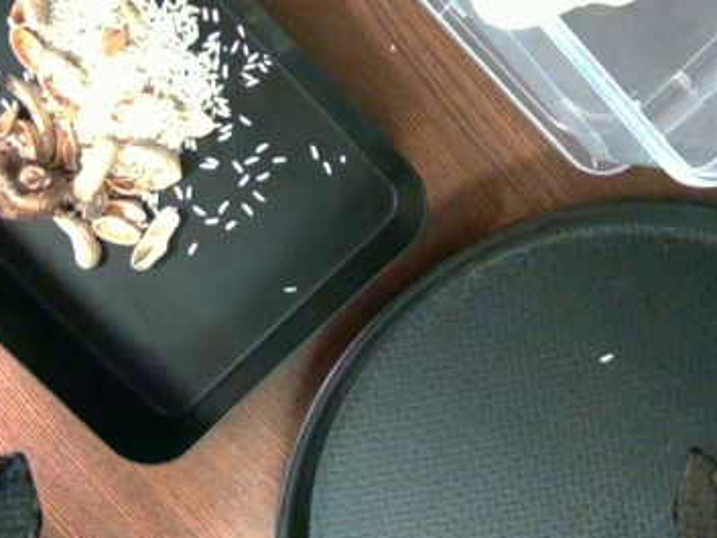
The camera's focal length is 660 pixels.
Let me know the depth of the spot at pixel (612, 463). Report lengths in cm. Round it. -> About 35 cm from the camera.
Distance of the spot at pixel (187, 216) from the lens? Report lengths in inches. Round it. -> It's 13 in away.
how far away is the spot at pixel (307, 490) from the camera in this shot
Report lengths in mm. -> Maybe 348 mm.
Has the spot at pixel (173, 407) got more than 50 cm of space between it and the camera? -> no
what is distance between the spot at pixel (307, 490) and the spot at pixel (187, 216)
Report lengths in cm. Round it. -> Around 15 cm, point to point.
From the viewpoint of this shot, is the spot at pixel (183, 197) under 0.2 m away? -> no
